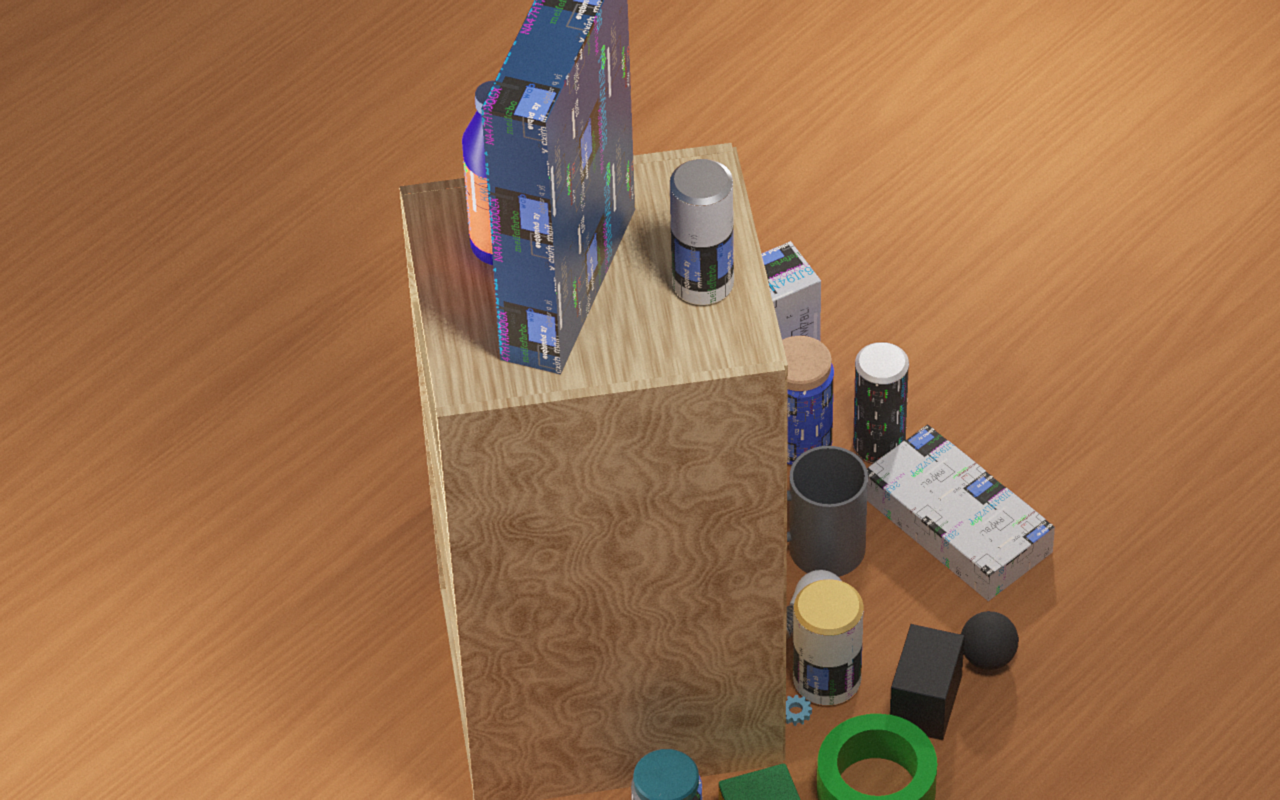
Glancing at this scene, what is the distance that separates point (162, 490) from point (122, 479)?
0.04 meters

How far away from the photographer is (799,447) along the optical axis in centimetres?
410.9

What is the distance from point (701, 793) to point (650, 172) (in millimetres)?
596

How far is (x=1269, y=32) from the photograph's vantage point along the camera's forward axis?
14.815 feet

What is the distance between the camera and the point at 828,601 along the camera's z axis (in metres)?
3.88

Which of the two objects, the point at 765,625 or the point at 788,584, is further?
the point at 788,584

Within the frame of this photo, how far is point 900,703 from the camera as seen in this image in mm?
3891

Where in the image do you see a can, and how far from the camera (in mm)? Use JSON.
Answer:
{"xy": [827, 642], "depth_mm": 3864}

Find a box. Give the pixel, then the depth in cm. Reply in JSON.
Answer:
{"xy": [558, 173], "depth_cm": 329.6}

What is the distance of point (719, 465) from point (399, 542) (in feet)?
2.08

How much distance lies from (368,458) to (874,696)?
1.929 ft

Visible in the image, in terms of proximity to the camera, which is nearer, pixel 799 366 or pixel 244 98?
pixel 799 366

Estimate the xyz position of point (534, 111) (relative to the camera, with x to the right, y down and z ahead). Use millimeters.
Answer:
(-83, -228, 3230)

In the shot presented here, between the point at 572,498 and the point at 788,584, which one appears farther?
the point at 788,584

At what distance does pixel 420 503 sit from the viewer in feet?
13.51

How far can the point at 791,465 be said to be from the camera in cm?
413.9

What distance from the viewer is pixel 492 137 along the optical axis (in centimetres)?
325.7

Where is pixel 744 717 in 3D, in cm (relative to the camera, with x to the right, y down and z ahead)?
(9.8, 29.7, 383.5)

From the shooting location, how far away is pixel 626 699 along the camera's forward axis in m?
3.78
